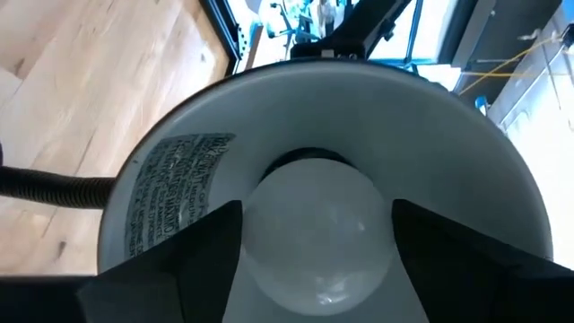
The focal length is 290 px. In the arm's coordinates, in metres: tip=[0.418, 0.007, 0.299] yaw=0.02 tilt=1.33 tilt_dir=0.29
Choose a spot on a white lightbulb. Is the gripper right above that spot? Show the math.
White lightbulb: at (319, 223)
Spot straight below the gripper: (320, 213)
Offset right in the picture ≈ -0.004 m
Offset up in the picture ≈ -0.003 m
Picture right, in the arm's axes = (cos(yaw), sin(yaw)) = (cos(0.02), sin(0.02)) = (1.000, 0.020)
Picture up, in the arm's axes = (-sin(yaw), cos(yaw)) = (-0.020, 1.000)
Move = offset right × picture right + offset up × picture up = -0.004 × (1.000, 0.020) + (-0.003) × (-0.020, 1.000) = (-0.004, -0.003) m
Goal = tip + move = (0.418, 0.007) + (-0.004, -0.003) = (0.414, 0.004) m
Length of the move = √((-0.004)² + (-0.003)²) = 0.005 m
Lined up (within 0.02 m)? 0.005 < 0.02, so yes
